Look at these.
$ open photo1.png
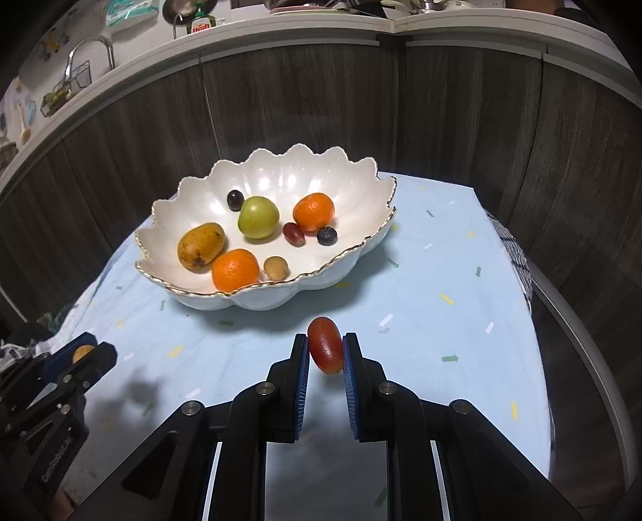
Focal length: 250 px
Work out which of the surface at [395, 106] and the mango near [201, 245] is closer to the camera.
The mango near [201, 245]
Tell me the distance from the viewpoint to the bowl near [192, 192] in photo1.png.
About 294 mm
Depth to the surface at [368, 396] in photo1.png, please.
About 74 mm
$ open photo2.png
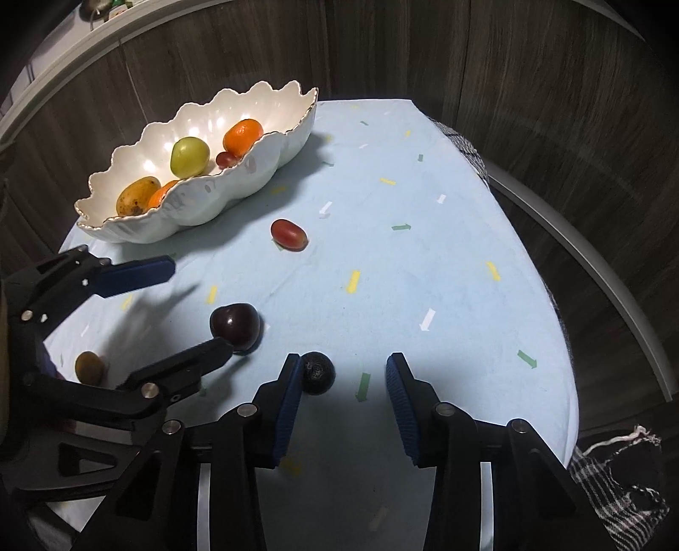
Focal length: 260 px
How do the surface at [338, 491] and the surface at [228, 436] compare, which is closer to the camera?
The surface at [228, 436]
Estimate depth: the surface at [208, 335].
About 146 mm
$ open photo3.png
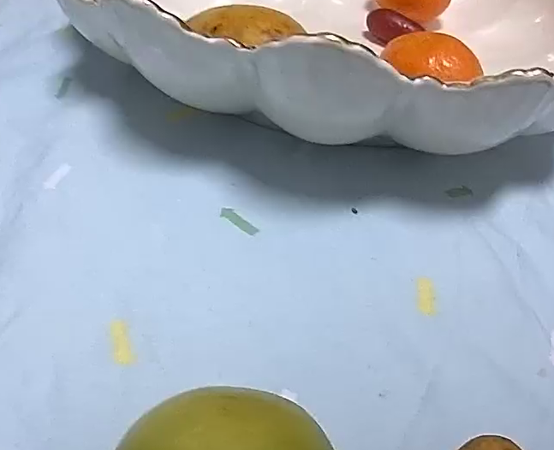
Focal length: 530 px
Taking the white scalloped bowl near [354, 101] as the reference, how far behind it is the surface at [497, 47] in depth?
About 124 mm
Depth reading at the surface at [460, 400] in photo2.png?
About 115 mm
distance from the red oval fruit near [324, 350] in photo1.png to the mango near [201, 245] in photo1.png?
About 187 mm
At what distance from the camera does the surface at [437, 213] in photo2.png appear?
About 186 mm
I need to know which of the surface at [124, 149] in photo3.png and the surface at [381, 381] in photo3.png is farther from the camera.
The surface at [124, 149] in photo3.png
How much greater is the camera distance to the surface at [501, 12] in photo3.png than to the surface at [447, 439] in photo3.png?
About 157 mm
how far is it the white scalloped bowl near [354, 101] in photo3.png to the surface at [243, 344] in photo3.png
About 77 mm
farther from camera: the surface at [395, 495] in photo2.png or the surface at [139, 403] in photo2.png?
The surface at [395, 495] in photo2.png
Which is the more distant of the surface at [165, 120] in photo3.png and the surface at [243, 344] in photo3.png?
The surface at [165, 120] in photo3.png
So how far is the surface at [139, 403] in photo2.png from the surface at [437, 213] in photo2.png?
About 213 mm
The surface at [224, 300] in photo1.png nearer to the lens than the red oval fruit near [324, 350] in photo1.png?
No
